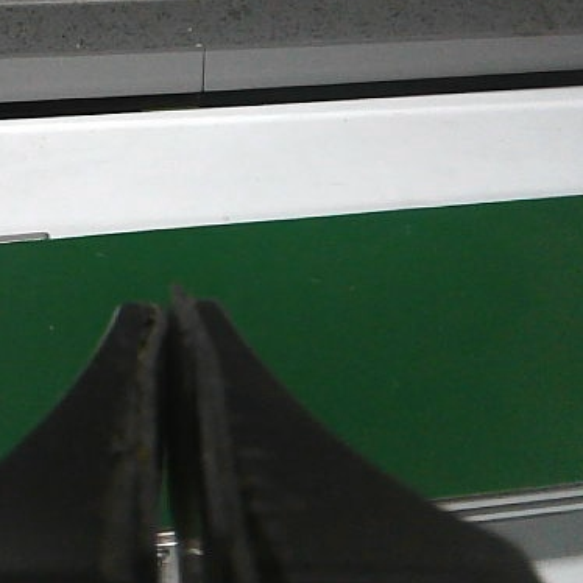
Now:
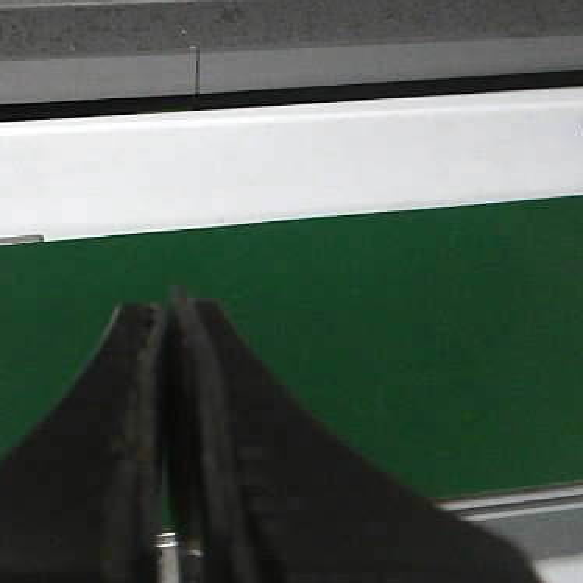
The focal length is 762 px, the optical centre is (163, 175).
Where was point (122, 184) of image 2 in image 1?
[127, 182]
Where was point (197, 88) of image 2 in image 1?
[202, 86]
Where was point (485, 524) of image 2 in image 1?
[485, 525]
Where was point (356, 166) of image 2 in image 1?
[361, 164]
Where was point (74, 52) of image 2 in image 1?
[79, 49]
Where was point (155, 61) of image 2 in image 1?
[160, 59]
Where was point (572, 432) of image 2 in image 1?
[578, 433]
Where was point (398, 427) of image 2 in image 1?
[403, 428]
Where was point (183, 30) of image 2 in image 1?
[189, 28]
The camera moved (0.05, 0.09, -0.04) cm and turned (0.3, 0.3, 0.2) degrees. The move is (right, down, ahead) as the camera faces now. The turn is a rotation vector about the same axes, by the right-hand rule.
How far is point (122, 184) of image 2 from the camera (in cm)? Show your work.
Same point in image 1: (127, 182)
Lens distortion: small
Corrected for the turn = (127, 182) rotated by (-0.3, -0.3, -0.2) degrees = (123, 186)
Parallax in y = 186 - 184 = 2 px, too small to triangulate
Estimated depth ≈ 51.9 cm
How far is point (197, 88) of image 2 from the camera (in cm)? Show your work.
Same point in image 1: (202, 86)
Lens distortion: small
Corrected for the turn = (202, 86) rotated by (-0.3, -0.3, -0.2) degrees = (198, 90)
Parallax in y = 90 - 88 = 2 px, too small to triangulate
Estimated depth ≈ 57.7 cm
